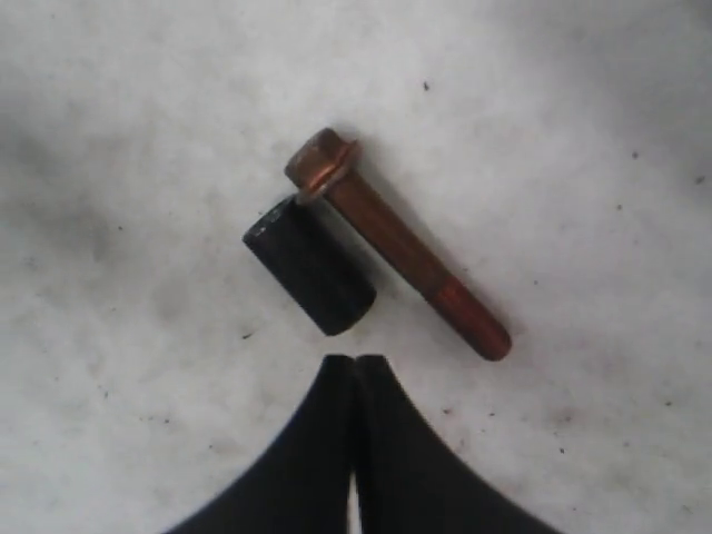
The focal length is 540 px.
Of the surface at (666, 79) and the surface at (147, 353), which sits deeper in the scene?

the surface at (147, 353)

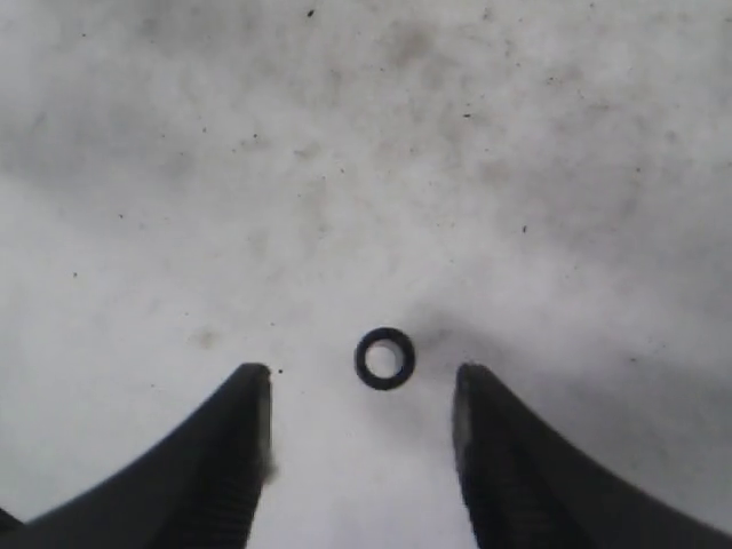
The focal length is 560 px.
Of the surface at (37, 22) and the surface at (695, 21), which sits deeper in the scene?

the surface at (37, 22)

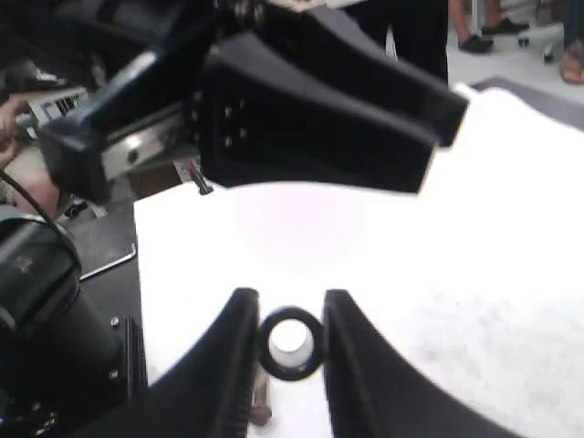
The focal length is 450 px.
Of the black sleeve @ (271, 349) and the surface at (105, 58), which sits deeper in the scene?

the surface at (105, 58)

